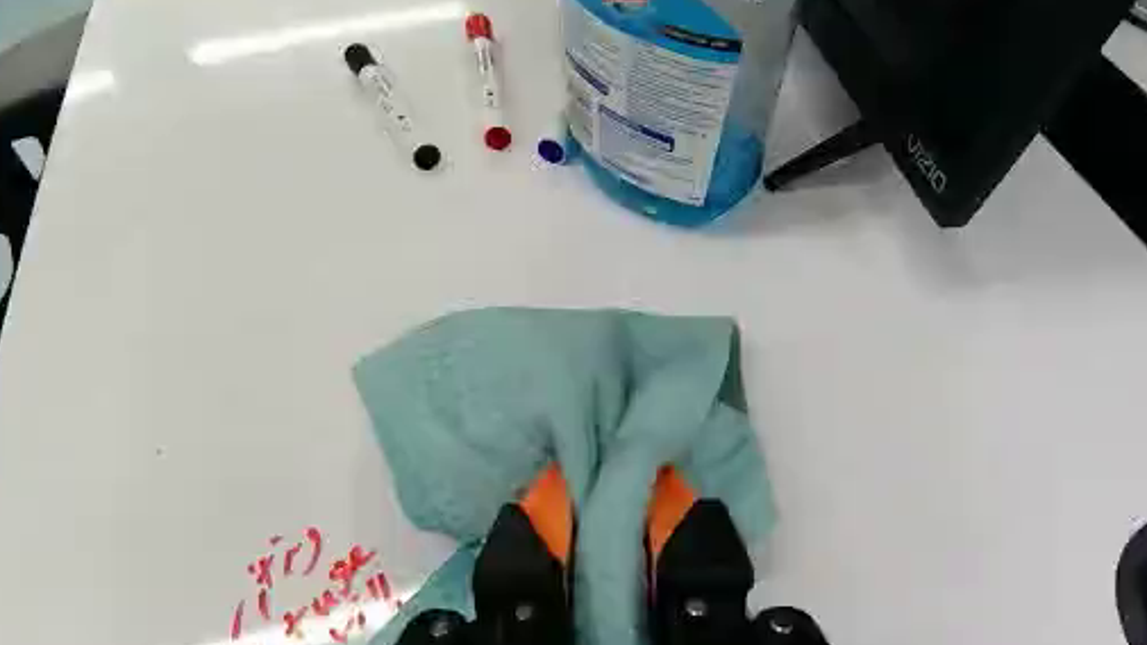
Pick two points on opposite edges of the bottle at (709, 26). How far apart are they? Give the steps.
True size ≈ 10.1 cm
Edges: (562, 26), (793, 26)
Apparent size = 793 − 562 = 231 px
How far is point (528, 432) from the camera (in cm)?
17.3
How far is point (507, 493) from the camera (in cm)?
18.1
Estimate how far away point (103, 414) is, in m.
0.257
